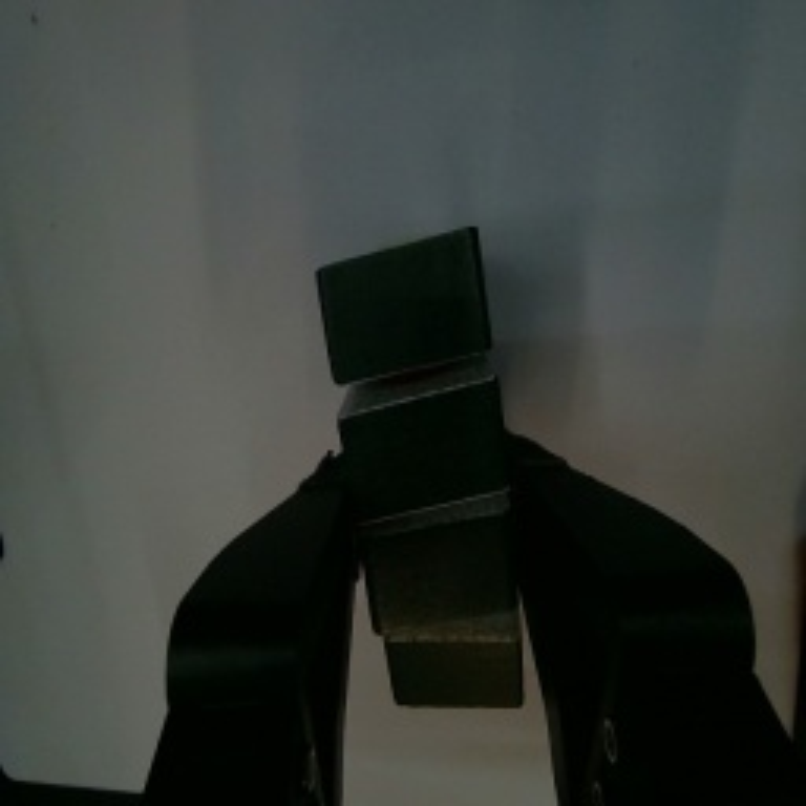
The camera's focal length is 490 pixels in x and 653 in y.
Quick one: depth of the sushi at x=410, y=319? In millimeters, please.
Looks like 104 millimeters.

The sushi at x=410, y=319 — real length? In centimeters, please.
Probably 3.3 centimeters.

